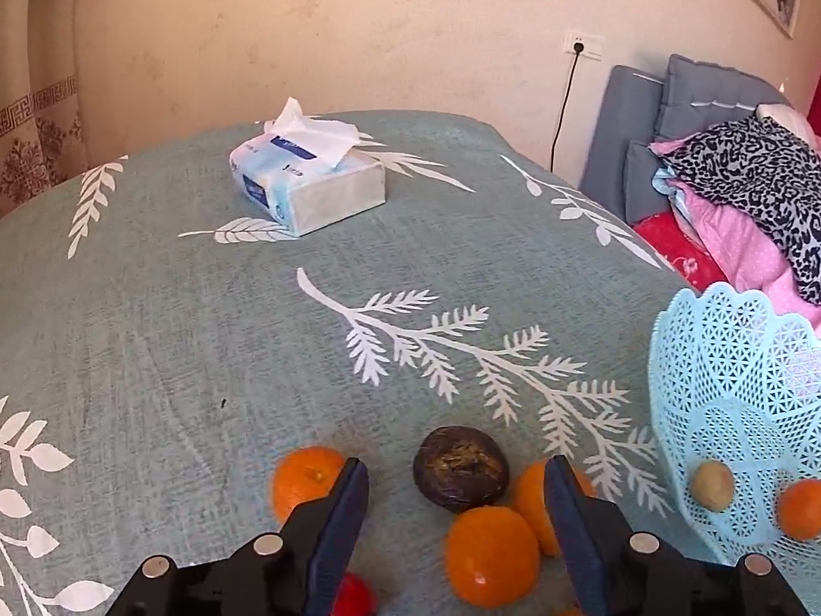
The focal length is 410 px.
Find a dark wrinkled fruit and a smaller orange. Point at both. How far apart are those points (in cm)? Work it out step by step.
Dark wrinkled fruit: at (458, 466), depth ≈ 16.4 cm
Smaller orange: at (308, 472), depth ≈ 14.3 cm
Difference across the image ≈ 5.7 cm
Depth difference = 16.4 − 14.3 = 2.1 cm
Distance = √(difference across the image² + depth difference²) = √(5.7² + 2.1²) = 6.1 cm
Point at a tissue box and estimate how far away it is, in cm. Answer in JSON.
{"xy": [301, 193], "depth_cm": 25.9}
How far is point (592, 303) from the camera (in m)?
0.283
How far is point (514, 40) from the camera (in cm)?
94.8
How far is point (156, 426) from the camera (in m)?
0.168
